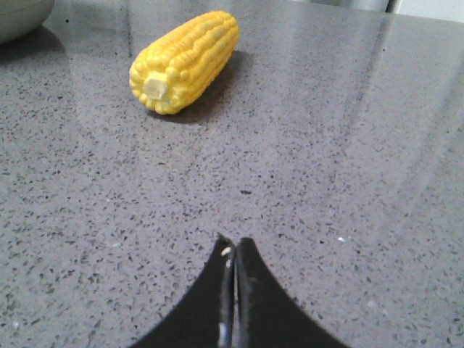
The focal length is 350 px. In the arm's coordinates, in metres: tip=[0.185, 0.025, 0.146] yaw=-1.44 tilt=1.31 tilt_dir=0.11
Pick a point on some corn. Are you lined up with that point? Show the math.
Corn: at (172, 72)
Going straight down, the gripper lands at: (229, 327)
Error right in the image ≈ -0.038 m
Error up in the image ≈ 0.146 m
Image right, in the arm's axes = (cos(yaw), sin(yaw)) = (cos(-1.44), sin(-1.44)) = (0.130, -0.991)
Image up, in the arm's axes = (-sin(yaw), cos(yaw)) = (0.991, 0.130)
Move = error right × image right + error up × image up = -0.038 × (0.130, -0.991) + 0.146 × (0.991, 0.130) = (0.140, 0.057) m
New position = tip + move = (0.185, 0.025) + (0.140, 0.057) = (0.325, 0.082) m
Distance to move = √(0.140² + 0.057²) = 0.151 m
Lined up (within 0.02 m)? 0.151 ≥ 0.02, so no
